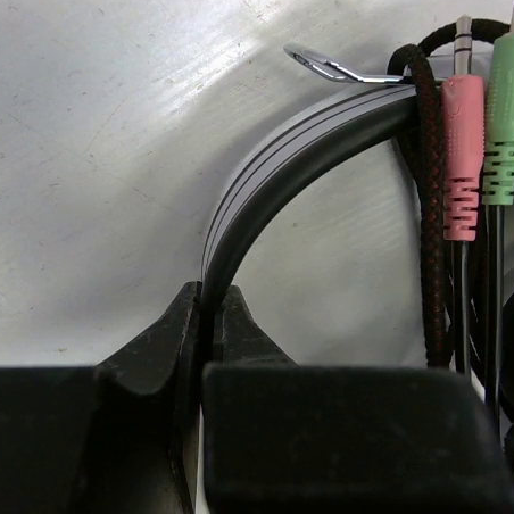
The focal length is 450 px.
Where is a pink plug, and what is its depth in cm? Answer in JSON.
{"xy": [462, 92], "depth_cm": 9.4}
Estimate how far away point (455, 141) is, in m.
0.10
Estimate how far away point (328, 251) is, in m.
0.17
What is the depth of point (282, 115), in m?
0.14
